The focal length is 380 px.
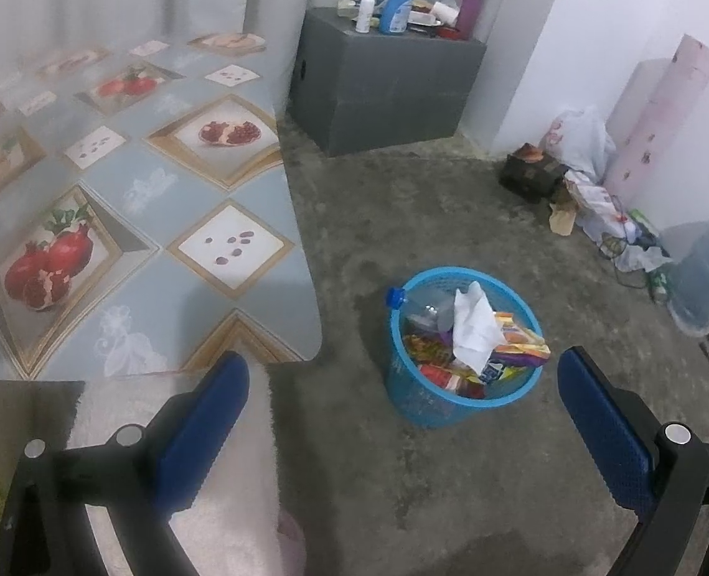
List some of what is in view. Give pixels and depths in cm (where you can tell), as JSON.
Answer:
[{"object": "pink roll", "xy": [660, 121], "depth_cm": 91.4}, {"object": "crumpled white tissue", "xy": [474, 326], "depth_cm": 46.4}, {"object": "grey cabinet", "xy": [389, 90], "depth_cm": 103.3}, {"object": "white fluffy seat", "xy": [221, 519]}, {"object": "blue mesh trash basket", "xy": [433, 407]}, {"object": "blue cap", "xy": [397, 297], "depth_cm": 55.5}]

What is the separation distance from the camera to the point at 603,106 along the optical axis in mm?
1216

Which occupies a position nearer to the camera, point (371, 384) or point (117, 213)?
point (117, 213)

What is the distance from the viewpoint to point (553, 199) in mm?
1141

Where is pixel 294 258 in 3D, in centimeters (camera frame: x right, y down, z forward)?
(-3.8, -1.8, 23.9)

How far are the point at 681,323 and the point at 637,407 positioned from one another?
4.355ft

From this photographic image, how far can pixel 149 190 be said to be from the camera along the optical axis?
26.3 cm

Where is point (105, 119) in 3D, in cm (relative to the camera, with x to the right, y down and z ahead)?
(-27.4, -16.9, 31.7)

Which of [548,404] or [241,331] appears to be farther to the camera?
[548,404]

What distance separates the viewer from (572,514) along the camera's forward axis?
56.2 cm

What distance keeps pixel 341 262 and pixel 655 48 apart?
1520mm

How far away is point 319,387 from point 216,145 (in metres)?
0.480

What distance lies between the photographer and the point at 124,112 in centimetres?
32.8

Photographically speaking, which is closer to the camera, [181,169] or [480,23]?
[181,169]

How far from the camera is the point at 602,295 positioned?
0.957m

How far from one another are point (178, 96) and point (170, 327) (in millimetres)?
301

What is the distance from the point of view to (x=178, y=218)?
24.7cm

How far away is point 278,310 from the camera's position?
0.214m
